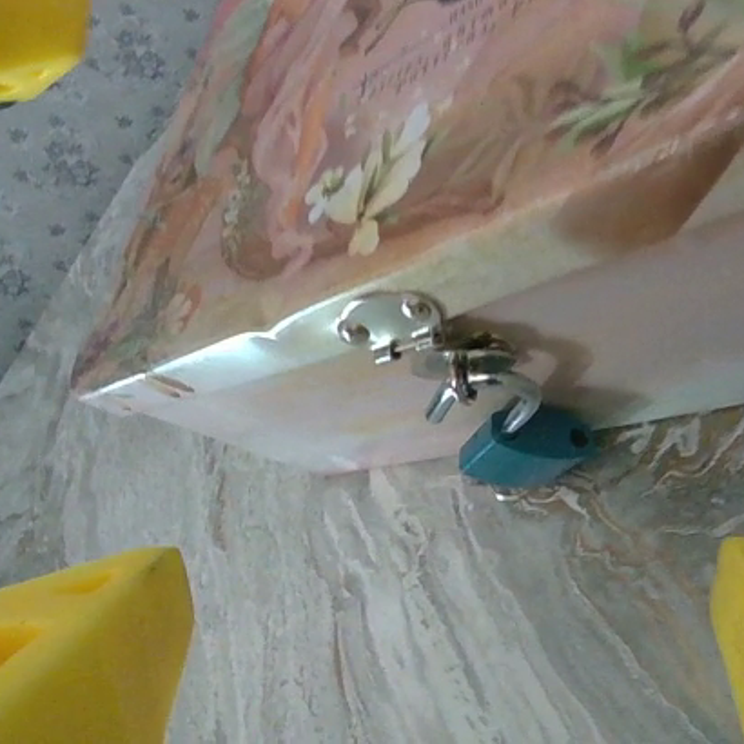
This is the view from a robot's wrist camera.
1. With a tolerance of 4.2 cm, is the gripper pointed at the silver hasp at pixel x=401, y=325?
Yes
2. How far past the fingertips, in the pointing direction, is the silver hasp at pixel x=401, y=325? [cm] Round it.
About 4 cm
